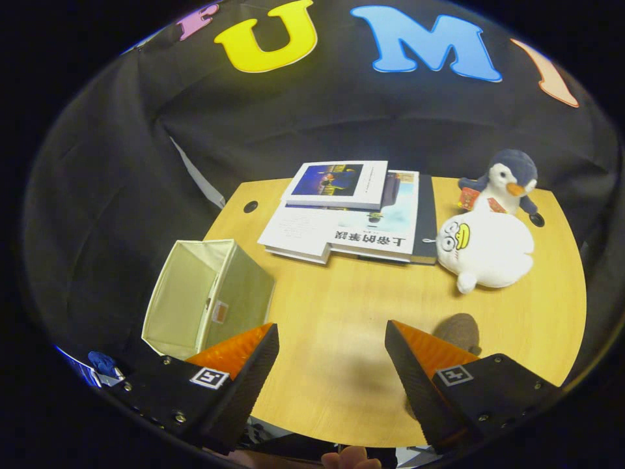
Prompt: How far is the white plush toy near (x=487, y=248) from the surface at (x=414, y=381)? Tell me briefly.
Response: Looks like 295 millimeters.

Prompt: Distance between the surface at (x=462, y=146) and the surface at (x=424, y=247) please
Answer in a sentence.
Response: That's roughly 381 millimeters.

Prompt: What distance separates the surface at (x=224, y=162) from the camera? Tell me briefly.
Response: Somewhere near 763 millimeters.

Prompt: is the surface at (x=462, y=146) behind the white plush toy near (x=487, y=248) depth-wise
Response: yes

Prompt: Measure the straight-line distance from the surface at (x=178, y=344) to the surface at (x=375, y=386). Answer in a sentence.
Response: That's roughly 435 millimeters.

